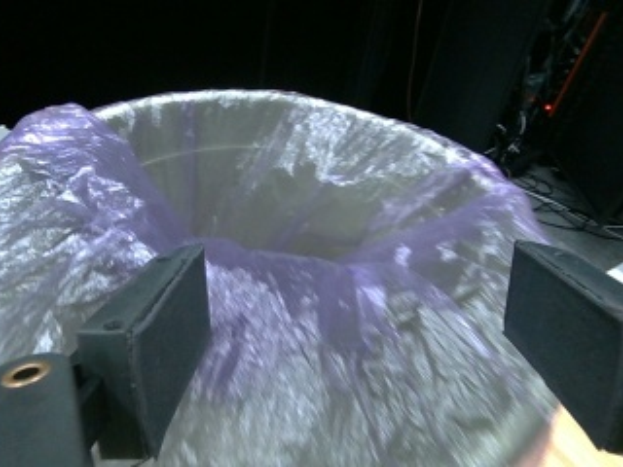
Input: Does the spot at pixel 363,22 or the spot at pixel 565,72 sit farther from the camera?
Output: the spot at pixel 565,72
Input: Checking: how far is the spot at pixel 306,137 from my camera right now, in cm?
Output: 23.7 cm
Input: How long would a straight line from the spot at pixel 604,152 to the spot at pixel 39,113 be, in cm?
Output: 187.6 cm
Input: Between the spot at pixel 604,152 and the spot at pixel 26,279, which is further from where the shot was taken?
Output: the spot at pixel 604,152
Input: how far away is the spot at pixel 12,304 from the camera in this shot
Report lengths in cm.
Output: 12.3 cm
Input: I'd like the distance from the camera to the spot at pixel 39,113. Report lengths in cm.
Output: 18.0 cm
